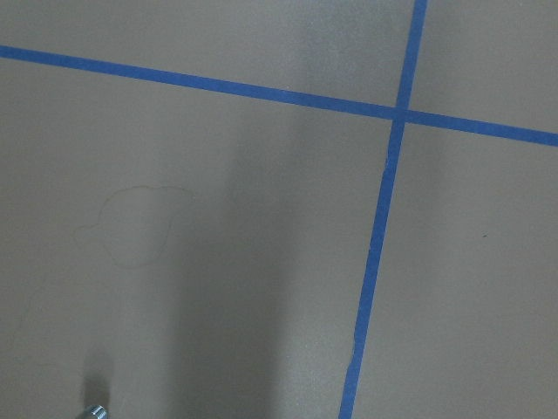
Please report the distance between the lens and point 91,91.
=> About 34.1cm
In this picture, how far from the camera is point 221,285?
=> About 33.3cm
How far is point 221,285 to point 91,91?
=> About 19.8cm
distance from camera to point 245,114?
=> About 33.3cm
How far away does point 370,219 sit from the point where this was shot?
=> About 32.6cm
How far apart, point to point, are point 245,114 and point 292,315?
=> About 16.9cm
Could you estimate how far point 471,43 is from the camera?
=> About 32.1cm
is point 292,315 closer than 10cm to the camera
=> Nope
